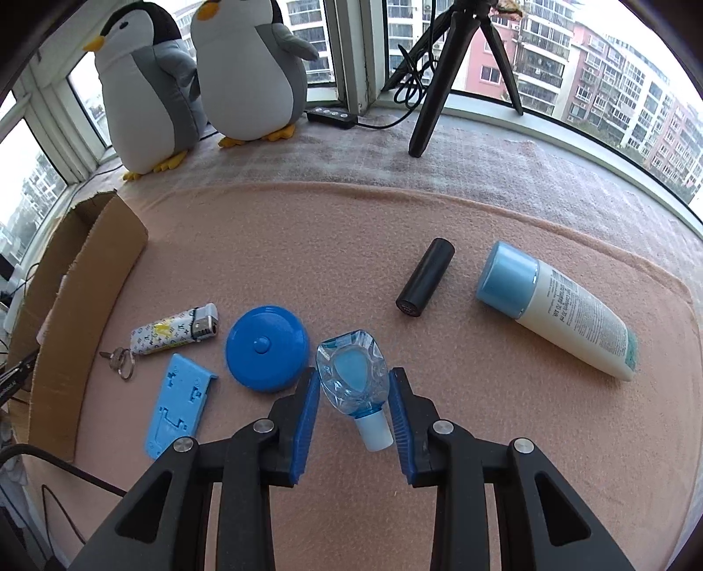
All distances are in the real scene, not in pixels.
Question: Quick check: how far is the spot at [159, 146] from the spot at [444, 182]?
Answer: 14 inches.

Question: Let me check the distance from the spot at [145, 389] to the spot at [476, 185].
Answer: 12 inches.

Question: Estimate how far from the lens the spot at [558, 404] is.
Answer: 5 inches.

